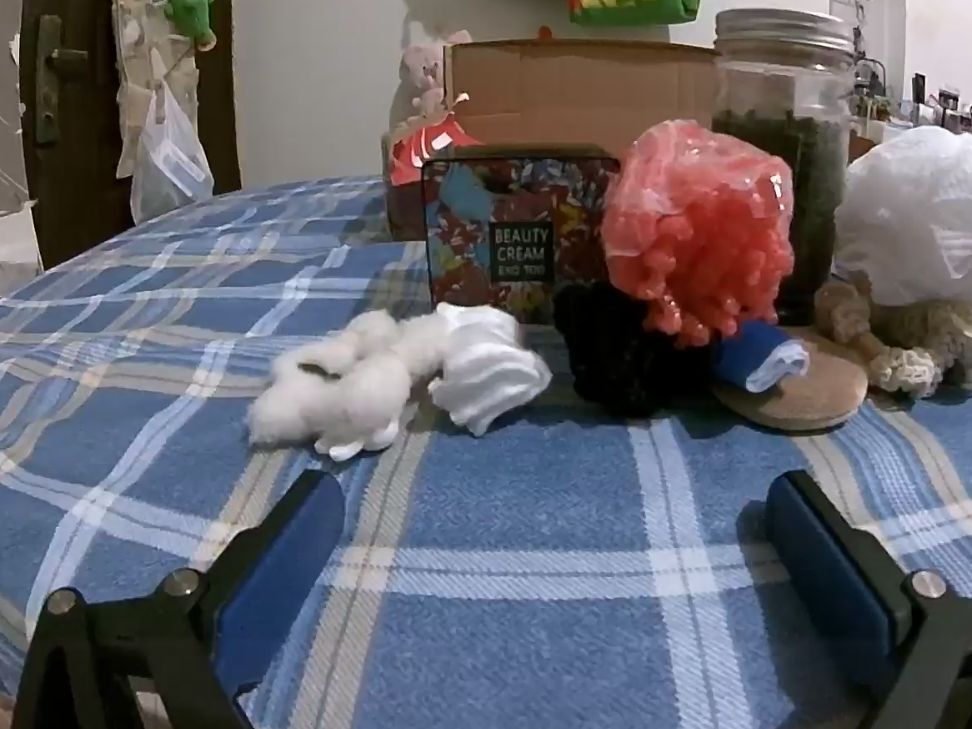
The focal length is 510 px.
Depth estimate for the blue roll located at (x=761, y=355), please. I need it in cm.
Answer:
It's roughly 13 cm from the lens.
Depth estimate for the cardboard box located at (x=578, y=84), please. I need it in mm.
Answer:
Close to 479 mm.
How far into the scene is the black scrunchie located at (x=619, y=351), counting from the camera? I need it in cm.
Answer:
Looks like 13 cm.
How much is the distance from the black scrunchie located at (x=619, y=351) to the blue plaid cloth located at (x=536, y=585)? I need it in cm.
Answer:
Roughly 6 cm.
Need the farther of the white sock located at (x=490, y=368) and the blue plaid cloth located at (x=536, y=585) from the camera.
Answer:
The more distant is the white sock.
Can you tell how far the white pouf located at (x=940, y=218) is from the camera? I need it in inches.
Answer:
The camera is 5 in from the white pouf located at (x=940, y=218).
